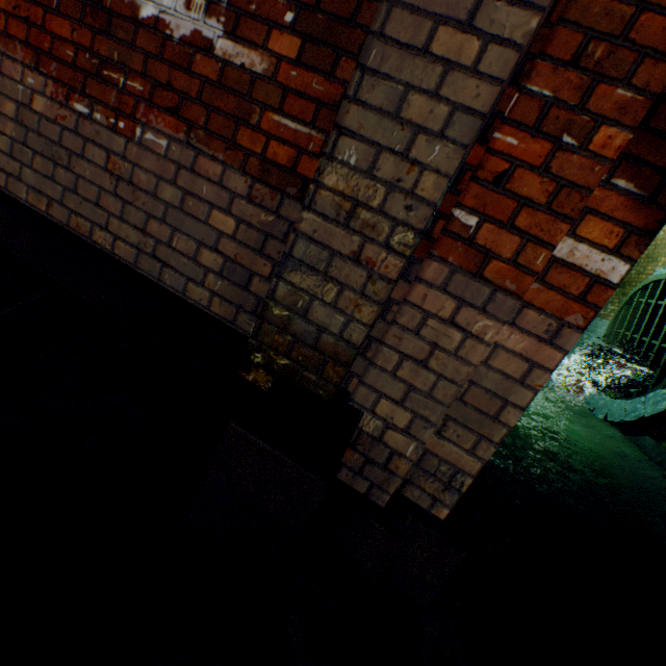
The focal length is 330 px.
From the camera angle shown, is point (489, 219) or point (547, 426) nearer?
point (489, 219)

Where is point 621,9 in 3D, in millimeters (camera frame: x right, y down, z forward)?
(818, -915, 943)

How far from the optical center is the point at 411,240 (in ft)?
3.70

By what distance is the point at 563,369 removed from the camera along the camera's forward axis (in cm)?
932

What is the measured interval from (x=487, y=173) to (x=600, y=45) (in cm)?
43

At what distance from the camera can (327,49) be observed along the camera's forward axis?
127 centimetres

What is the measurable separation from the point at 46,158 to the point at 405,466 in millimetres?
2350

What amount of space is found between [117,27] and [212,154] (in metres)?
0.73

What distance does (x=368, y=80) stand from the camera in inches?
42.2

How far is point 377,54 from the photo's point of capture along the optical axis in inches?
41.3

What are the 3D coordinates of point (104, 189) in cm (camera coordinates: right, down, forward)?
(-115, -72, 167)

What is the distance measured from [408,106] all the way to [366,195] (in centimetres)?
29

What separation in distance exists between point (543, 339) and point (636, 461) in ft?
18.9

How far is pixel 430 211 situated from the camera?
1095mm

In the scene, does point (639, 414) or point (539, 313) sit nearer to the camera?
point (539, 313)

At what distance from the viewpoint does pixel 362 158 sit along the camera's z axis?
1124mm

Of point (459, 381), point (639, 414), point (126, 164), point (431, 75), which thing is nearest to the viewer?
point (431, 75)

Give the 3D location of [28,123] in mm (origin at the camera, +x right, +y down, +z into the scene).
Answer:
(-1587, -1093, 1736)

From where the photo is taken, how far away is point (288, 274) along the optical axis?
1.28m

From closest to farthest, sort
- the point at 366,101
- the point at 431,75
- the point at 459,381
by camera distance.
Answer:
the point at 431,75, the point at 366,101, the point at 459,381

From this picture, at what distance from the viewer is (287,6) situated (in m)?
1.28

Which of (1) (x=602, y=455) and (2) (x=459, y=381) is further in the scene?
(1) (x=602, y=455)

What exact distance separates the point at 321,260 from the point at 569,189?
83 centimetres
